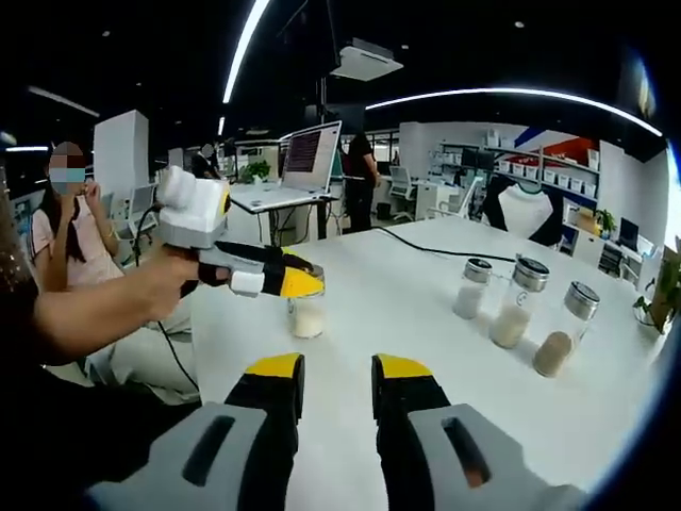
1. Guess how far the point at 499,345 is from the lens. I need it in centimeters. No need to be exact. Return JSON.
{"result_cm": 24}
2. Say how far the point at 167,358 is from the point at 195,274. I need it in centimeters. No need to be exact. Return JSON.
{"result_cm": 43}
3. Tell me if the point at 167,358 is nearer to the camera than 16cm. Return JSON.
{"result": false}
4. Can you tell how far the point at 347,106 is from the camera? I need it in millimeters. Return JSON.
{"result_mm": 1713}
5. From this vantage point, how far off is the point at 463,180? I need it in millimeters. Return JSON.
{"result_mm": 3824}
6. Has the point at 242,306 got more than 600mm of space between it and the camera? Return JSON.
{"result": false}
